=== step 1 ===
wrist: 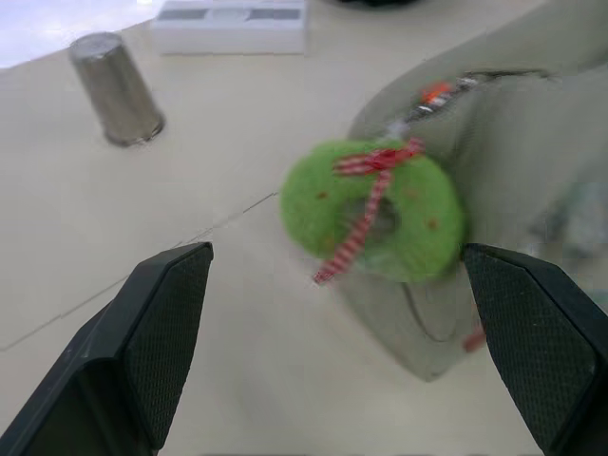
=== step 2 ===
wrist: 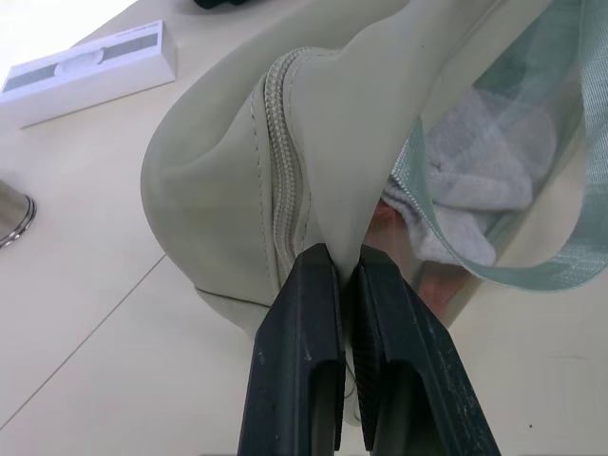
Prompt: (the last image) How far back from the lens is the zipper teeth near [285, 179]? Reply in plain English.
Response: Maybe 4.0 in.

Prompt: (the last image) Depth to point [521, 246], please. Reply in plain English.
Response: The camera is 8.4 in from point [521, 246].

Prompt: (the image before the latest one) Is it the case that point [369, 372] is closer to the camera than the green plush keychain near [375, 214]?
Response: no

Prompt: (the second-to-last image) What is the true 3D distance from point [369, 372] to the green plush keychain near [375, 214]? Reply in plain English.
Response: That's roughly 4.6 in.

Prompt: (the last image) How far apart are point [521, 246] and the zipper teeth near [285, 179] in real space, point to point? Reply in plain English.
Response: Straight line: 6.8 in.

